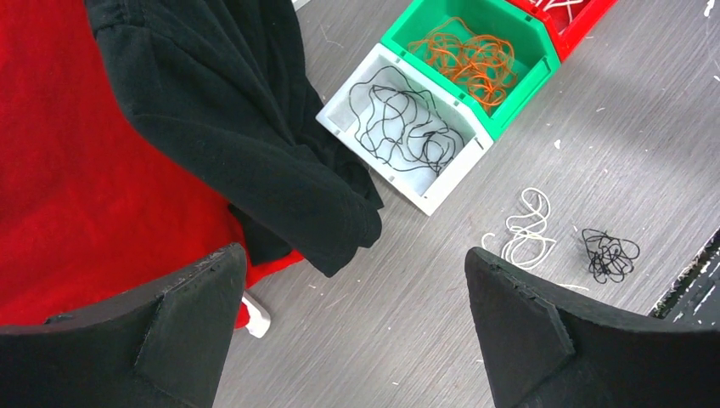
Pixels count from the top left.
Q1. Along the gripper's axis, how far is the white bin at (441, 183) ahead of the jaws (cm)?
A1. I'd say 22.4 cm.

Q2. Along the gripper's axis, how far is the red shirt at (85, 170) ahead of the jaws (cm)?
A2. I'd say 11.4 cm.

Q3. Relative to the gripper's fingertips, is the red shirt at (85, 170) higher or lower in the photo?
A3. The red shirt at (85, 170) is higher in the photo.

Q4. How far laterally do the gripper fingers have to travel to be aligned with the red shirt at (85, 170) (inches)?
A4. Something like 8.0 in to the left.

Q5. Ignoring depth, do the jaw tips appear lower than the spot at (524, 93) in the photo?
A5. Yes.

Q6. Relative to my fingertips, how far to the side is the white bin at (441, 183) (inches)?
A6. I'd say 4.0 in to the right.

